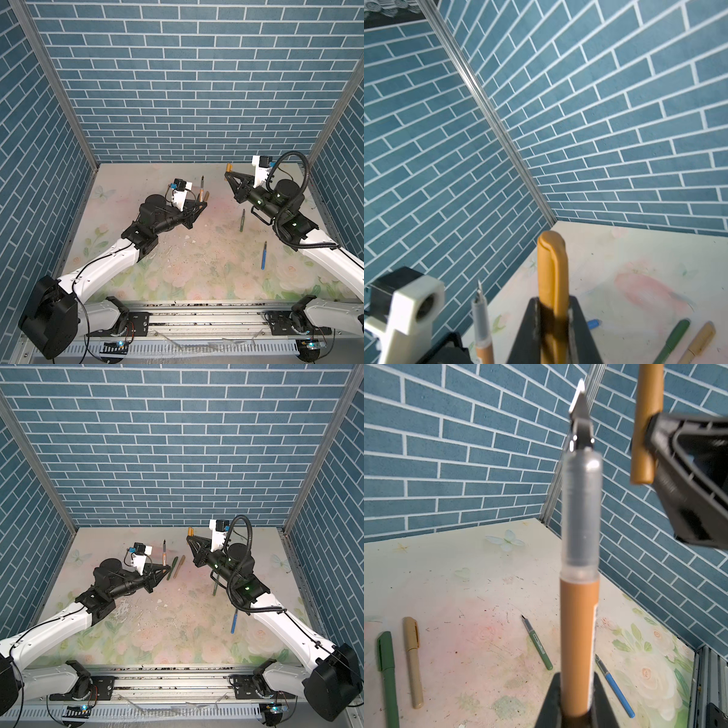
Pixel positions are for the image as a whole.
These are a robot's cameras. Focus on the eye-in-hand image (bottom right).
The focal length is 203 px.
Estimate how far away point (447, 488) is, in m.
0.493
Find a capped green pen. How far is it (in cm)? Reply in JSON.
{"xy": [386, 672], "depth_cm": 28.3}
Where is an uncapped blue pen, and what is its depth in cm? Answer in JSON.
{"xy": [615, 685], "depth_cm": 41.3}
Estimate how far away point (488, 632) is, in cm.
39.4
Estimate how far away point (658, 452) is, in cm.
9.1
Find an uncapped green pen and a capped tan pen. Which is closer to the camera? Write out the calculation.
Uncapped green pen: pixel (539, 644), depth ≈ 41.0 cm
Capped tan pen: pixel (414, 663), depth ≈ 30.4 cm
Depths: 30.4 < 41.0
Closer: capped tan pen
